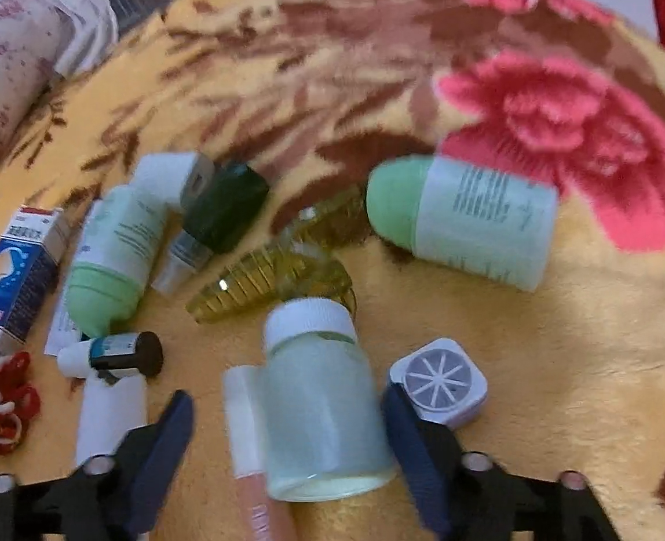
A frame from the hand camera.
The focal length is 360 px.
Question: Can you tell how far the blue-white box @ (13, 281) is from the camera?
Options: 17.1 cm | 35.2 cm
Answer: 17.1 cm

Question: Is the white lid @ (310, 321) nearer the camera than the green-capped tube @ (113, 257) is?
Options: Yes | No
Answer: Yes

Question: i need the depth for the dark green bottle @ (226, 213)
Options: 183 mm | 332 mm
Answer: 183 mm

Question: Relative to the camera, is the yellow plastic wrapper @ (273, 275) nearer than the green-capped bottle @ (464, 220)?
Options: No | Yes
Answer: No

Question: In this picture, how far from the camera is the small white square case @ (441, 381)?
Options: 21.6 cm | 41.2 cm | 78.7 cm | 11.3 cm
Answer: 11.3 cm

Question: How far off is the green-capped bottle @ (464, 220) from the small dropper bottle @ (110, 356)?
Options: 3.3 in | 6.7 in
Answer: 6.7 in

